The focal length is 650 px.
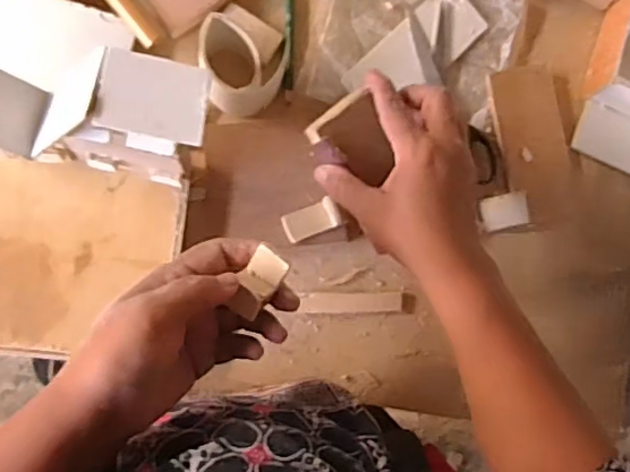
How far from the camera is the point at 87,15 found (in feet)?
1.701

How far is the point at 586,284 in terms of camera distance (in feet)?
1.810

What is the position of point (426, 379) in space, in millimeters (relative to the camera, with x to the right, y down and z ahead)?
(91, 117, 517)

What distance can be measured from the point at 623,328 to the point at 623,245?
0.242 feet

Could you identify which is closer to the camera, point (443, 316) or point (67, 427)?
point (67, 427)

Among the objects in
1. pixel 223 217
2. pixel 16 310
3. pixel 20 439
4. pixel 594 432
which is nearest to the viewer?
pixel 20 439

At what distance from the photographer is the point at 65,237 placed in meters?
0.480

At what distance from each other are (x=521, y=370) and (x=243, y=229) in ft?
0.768

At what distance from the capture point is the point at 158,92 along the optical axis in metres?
0.358

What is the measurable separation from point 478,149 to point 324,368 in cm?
22.1

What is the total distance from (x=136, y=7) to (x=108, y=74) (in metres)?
0.191

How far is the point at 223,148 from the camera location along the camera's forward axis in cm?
51.7

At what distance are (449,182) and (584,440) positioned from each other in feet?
0.610

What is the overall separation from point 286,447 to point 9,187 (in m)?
0.274

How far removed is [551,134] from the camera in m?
0.552

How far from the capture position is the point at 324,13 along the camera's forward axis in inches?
21.53

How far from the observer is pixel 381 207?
450 millimetres

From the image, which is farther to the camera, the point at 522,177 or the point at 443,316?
the point at 522,177

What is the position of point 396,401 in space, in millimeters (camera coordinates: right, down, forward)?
(66, 134, 514)

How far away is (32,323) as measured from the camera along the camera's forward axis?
468 millimetres

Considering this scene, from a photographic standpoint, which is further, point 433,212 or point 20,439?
point 433,212

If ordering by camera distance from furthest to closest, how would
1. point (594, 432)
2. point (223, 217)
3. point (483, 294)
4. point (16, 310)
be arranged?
1. point (223, 217)
2. point (16, 310)
3. point (483, 294)
4. point (594, 432)

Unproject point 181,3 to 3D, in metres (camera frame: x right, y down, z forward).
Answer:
(-0.100, -0.175, 0.527)
